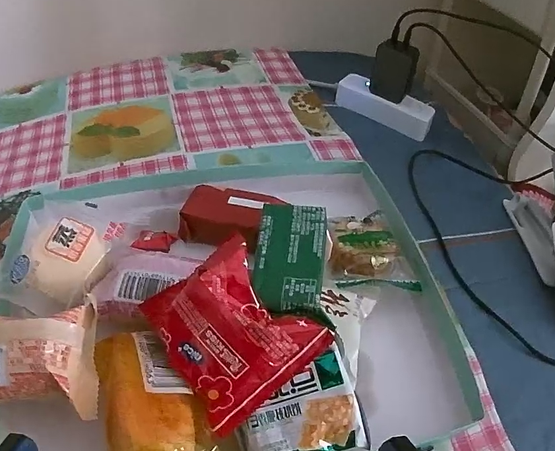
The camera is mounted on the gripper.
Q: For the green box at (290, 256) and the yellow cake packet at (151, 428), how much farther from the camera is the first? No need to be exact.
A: ~3 inches
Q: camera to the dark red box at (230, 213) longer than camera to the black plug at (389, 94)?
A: No
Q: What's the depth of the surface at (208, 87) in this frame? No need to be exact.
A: ~18 inches
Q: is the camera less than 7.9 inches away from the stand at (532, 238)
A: No
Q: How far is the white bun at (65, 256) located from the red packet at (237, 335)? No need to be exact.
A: ~5 inches
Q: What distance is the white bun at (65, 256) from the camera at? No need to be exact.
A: ~9 inches
